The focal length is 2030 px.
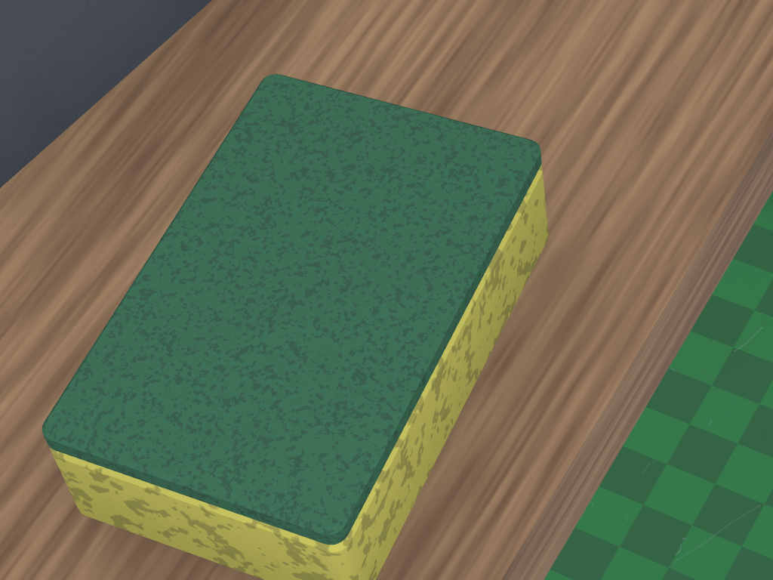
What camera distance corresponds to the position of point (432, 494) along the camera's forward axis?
448 mm

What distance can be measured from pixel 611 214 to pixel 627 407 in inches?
1.89

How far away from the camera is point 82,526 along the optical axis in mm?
454

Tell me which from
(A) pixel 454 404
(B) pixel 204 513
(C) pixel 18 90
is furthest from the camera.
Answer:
(C) pixel 18 90

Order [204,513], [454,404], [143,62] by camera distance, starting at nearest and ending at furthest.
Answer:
1. [204,513]
2. [454,404]
3. [143,62]

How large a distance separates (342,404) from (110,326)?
0.06 metres

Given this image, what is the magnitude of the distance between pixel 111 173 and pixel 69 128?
0.068 ft

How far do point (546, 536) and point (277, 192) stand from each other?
0.10 metres

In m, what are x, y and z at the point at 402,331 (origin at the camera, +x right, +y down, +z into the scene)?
(0.003, 0.009, 0.433)

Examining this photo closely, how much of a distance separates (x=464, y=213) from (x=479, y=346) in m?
0.03

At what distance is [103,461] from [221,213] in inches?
2.63

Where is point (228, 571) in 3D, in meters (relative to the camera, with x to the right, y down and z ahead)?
(-0.034, 0.061, 0.442)

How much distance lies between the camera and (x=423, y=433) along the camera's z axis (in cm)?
43.7

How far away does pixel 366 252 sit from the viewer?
44.7 centimetres

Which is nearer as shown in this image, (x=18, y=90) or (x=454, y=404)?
(x=454, y=404)

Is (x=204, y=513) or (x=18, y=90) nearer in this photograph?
(x=204, y=513)

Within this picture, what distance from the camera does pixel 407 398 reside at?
42.3cm

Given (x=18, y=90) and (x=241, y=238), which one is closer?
(x=241, y=238)

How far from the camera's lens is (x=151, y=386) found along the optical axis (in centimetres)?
43.3

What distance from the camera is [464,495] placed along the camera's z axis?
0.45 m

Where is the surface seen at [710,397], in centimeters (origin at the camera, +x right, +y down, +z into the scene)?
(24.3, 8.1, 152.4)

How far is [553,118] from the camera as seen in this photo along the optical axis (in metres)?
0.51

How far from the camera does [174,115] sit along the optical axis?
1.727 feet
